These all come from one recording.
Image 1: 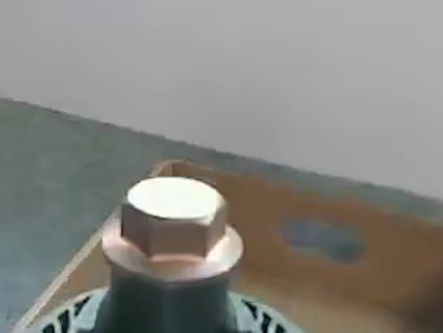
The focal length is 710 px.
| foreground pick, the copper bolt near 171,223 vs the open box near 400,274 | the copper bolt |
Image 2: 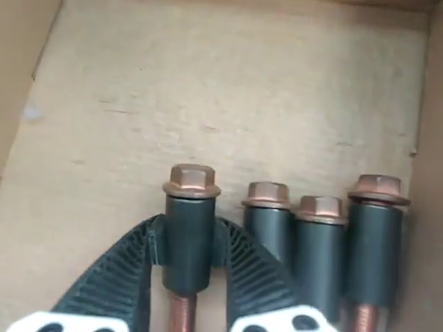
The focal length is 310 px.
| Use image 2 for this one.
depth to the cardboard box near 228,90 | 6.0 inches |
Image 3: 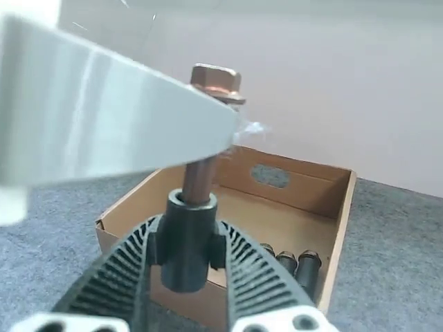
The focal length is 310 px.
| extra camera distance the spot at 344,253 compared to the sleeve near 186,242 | 8.0 inches |
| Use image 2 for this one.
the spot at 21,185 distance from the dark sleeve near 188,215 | 4.0 inches |
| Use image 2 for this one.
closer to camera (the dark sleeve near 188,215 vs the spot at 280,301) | the spot at 280,301 |
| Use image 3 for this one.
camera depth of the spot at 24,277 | 11.9 inches |
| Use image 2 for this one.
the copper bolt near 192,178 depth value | 4.3 inches |
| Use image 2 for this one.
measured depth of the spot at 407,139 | 5.4 inches |
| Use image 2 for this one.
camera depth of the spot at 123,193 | 5.9 inches |
